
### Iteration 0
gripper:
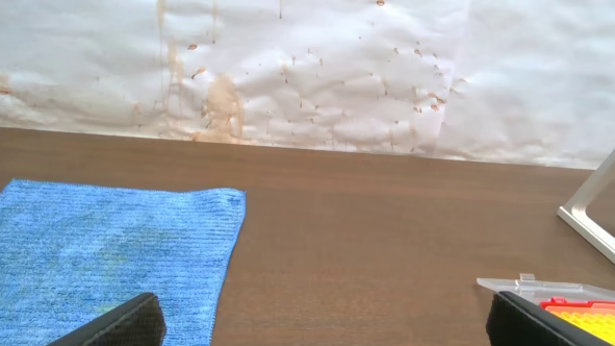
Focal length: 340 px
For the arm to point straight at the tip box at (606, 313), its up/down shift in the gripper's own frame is 12.2 cm down.

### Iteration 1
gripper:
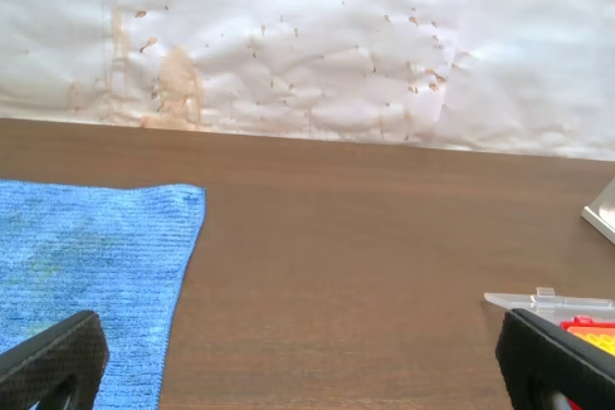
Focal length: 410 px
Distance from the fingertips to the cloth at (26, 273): 30.9 cm.
